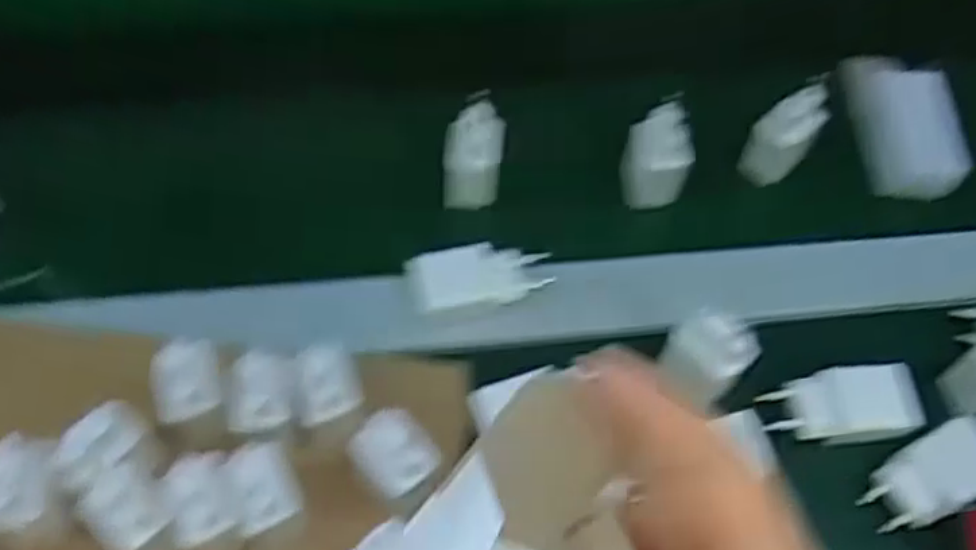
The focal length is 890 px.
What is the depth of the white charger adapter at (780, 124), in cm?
61.0
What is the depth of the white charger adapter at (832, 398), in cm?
51.8
